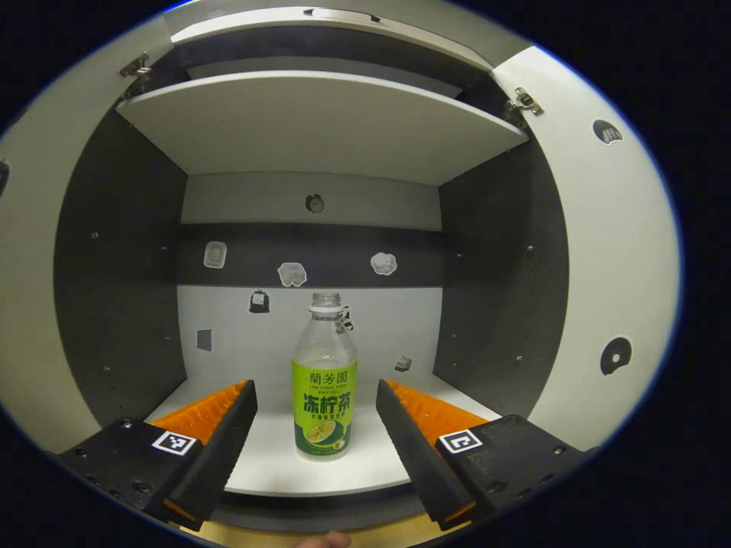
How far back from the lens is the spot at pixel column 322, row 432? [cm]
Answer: Approximately 18.1 cm.
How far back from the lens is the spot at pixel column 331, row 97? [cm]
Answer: Approximately 18.5 cm.
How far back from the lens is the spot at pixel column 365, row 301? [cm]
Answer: Approximately 40.0 cm.
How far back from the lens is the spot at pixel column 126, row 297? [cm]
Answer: Approximately 16.6 cm.
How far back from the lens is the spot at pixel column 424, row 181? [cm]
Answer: Approximately 42.1 cm.
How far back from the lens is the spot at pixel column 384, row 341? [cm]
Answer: Approximately 41.5 cm.
